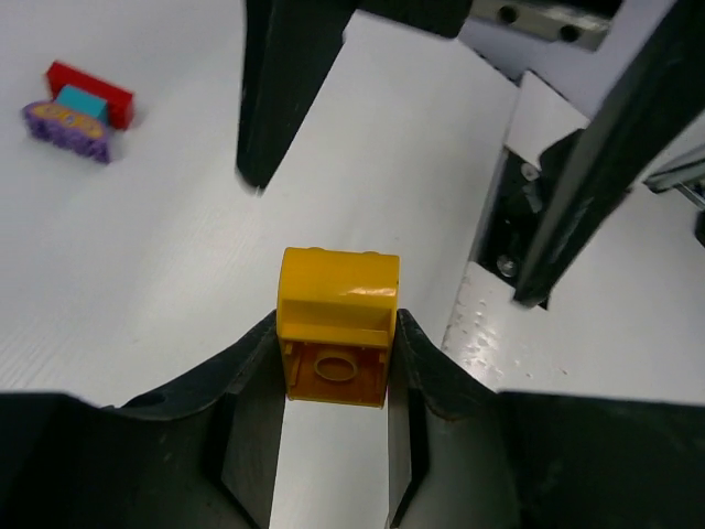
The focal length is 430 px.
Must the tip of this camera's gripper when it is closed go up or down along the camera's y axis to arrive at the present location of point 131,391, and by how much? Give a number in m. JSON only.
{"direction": "down", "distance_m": 0.075}

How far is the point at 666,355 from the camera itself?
0.615 metres

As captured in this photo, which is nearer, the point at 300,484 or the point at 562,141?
the point at 300,484

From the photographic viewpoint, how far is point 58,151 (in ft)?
1.174

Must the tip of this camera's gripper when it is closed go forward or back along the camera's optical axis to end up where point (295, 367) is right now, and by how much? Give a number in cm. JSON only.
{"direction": "back", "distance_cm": 2.5}

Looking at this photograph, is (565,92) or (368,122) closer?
(368,122)

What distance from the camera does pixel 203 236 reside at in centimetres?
38.7

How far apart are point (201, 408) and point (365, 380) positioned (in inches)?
2.65

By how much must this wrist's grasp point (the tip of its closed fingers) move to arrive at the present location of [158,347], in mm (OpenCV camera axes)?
(-147, 44, 194)

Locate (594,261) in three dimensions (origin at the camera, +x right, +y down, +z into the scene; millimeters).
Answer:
(353, -14, 612)

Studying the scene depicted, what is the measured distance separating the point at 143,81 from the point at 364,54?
0.274 meters

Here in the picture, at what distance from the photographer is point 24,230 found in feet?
1.081

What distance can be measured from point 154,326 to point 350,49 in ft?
1.351

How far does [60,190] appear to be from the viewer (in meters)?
0.349

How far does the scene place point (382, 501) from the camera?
0.379 m

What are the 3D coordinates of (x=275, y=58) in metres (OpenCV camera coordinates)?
(-0.018, -0.053, 0.108)

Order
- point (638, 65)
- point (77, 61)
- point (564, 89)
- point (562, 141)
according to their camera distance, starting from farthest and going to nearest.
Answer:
1. point (564, 89)
2. point (562, 141)
3. point (77, 61)
4. point (638, 65)

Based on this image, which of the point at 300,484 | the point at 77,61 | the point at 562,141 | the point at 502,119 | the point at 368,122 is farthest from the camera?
the point at 502,119

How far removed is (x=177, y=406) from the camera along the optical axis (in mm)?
69

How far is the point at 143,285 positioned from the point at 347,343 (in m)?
0.294

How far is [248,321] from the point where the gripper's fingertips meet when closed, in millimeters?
247

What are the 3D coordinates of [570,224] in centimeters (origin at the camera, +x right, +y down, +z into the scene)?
(5.4, -1.1, 10.4)

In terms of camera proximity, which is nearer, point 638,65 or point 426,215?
point 638,65

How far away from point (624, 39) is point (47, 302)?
0.777 m

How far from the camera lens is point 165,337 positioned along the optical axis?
34.8 centimetres

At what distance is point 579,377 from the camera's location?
0.528 meters

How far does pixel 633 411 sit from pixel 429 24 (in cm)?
14.7
